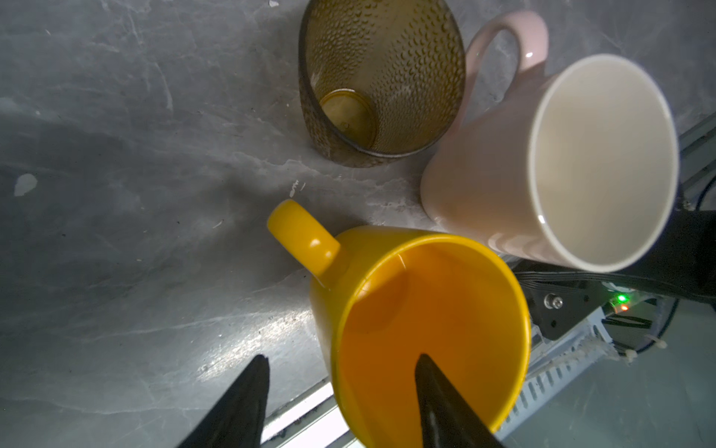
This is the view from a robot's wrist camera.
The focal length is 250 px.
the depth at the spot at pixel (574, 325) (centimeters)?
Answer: Looks like 21.3 cm.
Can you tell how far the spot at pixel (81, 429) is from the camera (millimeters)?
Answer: The camera is 148 mm from the spot at pixel (81, 429).
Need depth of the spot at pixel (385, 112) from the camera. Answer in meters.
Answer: Maybe 0.169 m.
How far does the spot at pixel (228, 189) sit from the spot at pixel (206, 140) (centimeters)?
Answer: That's roughly 3.1 cm.
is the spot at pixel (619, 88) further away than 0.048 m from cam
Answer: yes
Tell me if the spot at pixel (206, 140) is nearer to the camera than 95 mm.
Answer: no
